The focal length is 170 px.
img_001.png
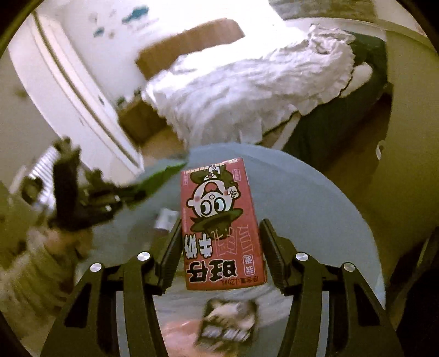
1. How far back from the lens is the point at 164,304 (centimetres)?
17.2
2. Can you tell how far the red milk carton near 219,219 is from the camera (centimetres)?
10.4
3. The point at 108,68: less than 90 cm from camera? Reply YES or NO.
NO
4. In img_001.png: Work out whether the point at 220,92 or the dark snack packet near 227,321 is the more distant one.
point at 220,92
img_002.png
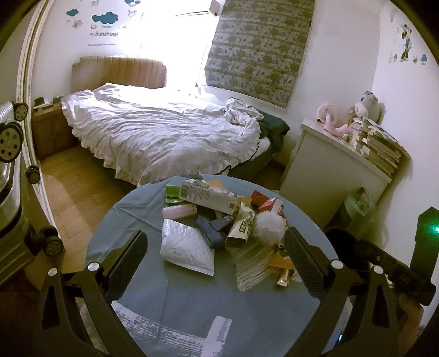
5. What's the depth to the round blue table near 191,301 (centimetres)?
20.8
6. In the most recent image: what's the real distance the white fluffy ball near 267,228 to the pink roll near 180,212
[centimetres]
17.4
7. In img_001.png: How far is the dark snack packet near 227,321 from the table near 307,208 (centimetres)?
15.3
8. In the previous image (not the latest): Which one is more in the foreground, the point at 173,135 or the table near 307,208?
table near 307,208
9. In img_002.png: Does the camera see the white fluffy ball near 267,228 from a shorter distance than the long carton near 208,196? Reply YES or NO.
YES
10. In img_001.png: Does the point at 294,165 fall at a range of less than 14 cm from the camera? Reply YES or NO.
NO
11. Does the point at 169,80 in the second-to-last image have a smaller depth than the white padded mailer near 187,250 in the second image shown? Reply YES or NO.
NO
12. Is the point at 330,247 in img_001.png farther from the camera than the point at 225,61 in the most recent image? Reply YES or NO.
NO
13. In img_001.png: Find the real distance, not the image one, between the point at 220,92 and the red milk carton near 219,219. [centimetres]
65.9
